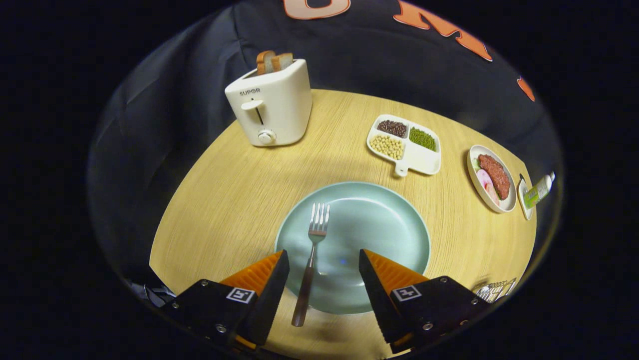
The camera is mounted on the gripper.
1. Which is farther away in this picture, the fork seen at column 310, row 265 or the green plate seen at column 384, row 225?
The green plate
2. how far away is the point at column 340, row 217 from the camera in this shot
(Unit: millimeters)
Around 228 millimeters
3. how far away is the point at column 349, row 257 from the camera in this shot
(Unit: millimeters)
Around 198 millimeters
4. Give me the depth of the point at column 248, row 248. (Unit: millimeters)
Around 210 millimeters
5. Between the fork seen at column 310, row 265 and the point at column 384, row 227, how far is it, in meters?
Around 0.117 meters
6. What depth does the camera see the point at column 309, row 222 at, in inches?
Around 8.8 inches
